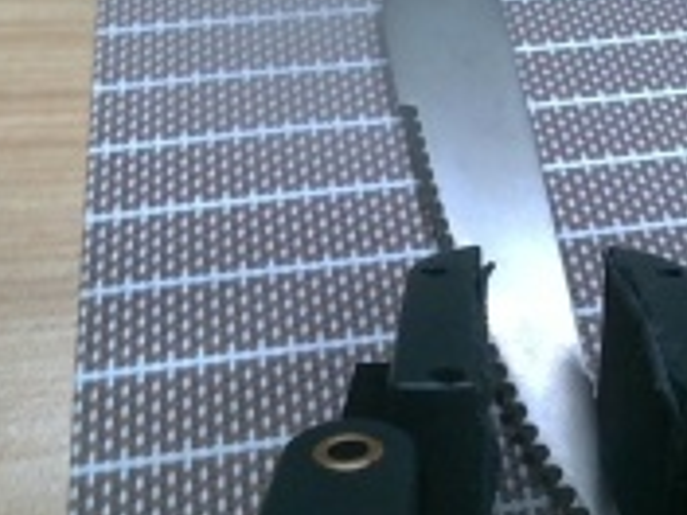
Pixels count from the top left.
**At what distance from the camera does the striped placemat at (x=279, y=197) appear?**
Roughly 12.9 cm from the viewpoint.

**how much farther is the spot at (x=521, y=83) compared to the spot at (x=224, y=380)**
Just about 2.2 cm.

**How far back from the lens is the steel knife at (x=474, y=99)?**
That's 13.5 cm.

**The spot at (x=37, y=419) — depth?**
11.4 cm, roughly.

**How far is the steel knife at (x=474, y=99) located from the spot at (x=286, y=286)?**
~4.3 cm

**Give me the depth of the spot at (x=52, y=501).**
10.8 cm, roughly.

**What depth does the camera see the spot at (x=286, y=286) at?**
Looks like 12.1 cm.

